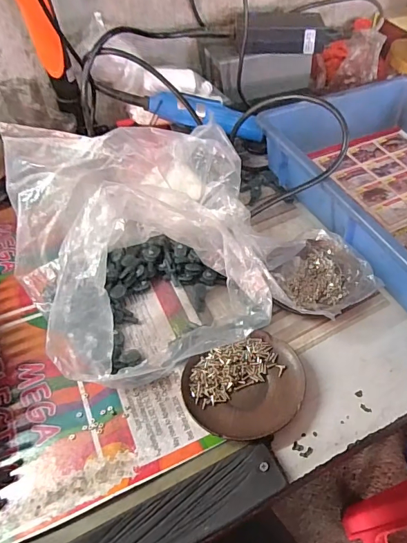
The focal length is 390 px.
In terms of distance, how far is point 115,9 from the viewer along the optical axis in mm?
627

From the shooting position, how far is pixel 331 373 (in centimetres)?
37.1

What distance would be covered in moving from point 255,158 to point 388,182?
0.672ft

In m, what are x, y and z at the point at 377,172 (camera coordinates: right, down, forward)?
(0.269, -0.146, 0.579)

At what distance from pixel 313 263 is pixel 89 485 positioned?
0.325 metres

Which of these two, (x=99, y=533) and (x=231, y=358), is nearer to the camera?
(x=99, y=533)

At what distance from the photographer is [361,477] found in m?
0.847

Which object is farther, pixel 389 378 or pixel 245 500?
pixel 389 378

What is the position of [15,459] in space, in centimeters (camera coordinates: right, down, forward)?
(-15.7, 16.8, 36.0)

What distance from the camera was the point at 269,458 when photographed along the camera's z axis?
314 mm

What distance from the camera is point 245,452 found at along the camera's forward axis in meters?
0.323

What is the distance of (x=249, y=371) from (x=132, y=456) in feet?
0.423

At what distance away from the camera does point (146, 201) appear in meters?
0.396

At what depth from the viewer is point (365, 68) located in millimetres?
625

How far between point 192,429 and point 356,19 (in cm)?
76.7

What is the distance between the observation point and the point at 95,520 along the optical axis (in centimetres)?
30.8

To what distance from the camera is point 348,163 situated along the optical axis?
60.3 centimetres

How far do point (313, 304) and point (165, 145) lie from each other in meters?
0.250

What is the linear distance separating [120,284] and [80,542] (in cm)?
25.3

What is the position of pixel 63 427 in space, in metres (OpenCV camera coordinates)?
(-0.122, 0.146, 0.373)

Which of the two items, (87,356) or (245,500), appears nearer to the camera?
(245,500)

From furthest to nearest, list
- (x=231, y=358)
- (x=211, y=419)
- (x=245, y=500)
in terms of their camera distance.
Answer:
1. (x=231, y=358)
2. (x=211, y=419)
3. (x=245, y=500)

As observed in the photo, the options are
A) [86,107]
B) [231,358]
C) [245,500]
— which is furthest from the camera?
[86,107]
